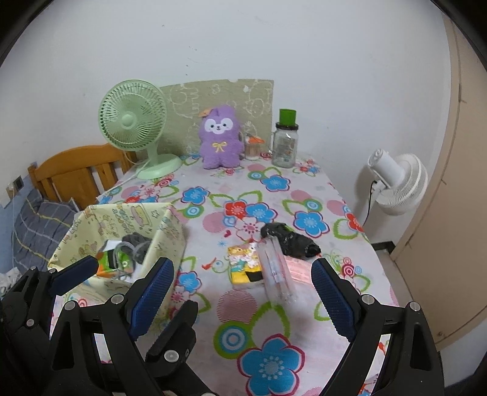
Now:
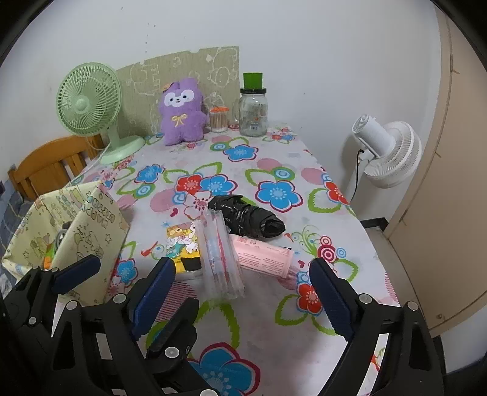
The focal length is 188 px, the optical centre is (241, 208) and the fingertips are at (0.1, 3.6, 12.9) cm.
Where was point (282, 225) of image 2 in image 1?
[319, 249]
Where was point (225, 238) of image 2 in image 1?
[282, 257]
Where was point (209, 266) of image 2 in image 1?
[271, 277]
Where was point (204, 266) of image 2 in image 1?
[266, 277]
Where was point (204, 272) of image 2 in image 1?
[266, 282]
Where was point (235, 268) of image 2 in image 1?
[290, 279]
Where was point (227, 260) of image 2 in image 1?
[285, 274]
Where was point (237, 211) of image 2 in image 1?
[284, 237]
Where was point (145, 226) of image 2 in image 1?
[201, 244]
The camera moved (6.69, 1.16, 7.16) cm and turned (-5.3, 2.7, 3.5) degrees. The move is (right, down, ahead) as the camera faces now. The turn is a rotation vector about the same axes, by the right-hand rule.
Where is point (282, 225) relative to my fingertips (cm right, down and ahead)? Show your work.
Same point in image 1: (319, 249)
Lens distortion: too large to triangulate
Depth ≈ 22.2 cm
Right of the camera = (x - centre x) · depth / focal length = (282 - 241) · 22.2 / 188 = 4.8 cm
Down from the camera = (y - centre y) · depth / focal length = (225 - 208) · 22.2 / 188 = 2.0 cm
From the fingertips = (right, down, depth) - fingertips = (4.8, 2.0, 22.2) - (0.1, 3.6, 12.9) = (4.7, -1.6, 9.3) cm
Is that point where the fingertips would close? no
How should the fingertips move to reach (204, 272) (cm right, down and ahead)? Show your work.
Same point in image 1: (266, 282)
Lens distortion: too large to triangulate
Depth ≈ 18.4 cm
Right of the camera ≈ -3.9 cm
Down from the camera ≈ 6.6 cm
From the fingertips = (right, down, depth) - fingertips = (-3.9, 6.6, 18.4) - (0.1, 3.6, 12.9) = (-4.0, 3.0, 5.5) cm
Is that point where the fingertips would close? no
